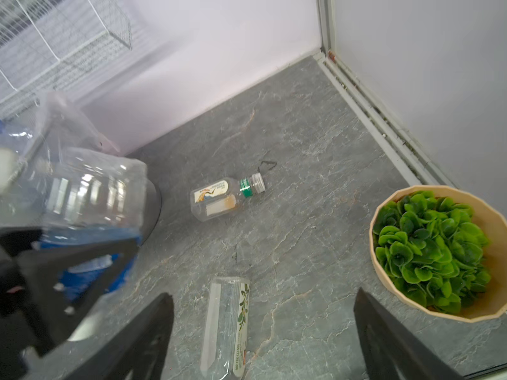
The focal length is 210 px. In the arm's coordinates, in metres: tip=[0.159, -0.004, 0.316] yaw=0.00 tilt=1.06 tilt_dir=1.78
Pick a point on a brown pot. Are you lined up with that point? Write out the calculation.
Brown pot: at (506, 264)
Spot straight below the gripper: (328, 317)
Offset right in the picture ~ 0.193 m
Offset up in the picture ~ 0.038 m
Picture right, in the arm's axes = (cos(yaw), sin(yaw)) = (cos(0.00), sin(0.00)) = (1.000, 0.000)
Picture up, in the arm's axes = (-sin(yaw), cos(yaw)) = (0.000, 1.000)
Move = offset right * picture right + offset up * picture up = 0.193 * (1.000, 0.000) + 0.038 * (0.000, 1.000) = (0.193, 0.038) m
New position = tip + move = (0.159, -0.004) + (0.193, 0.038) = (0.352, 0.034) m
Length of the move = sqrt(0.193**2 + 0.038**2) = 0.197 m
Lined up (within 0.02 m)? 0.197 >= 0.02, so no
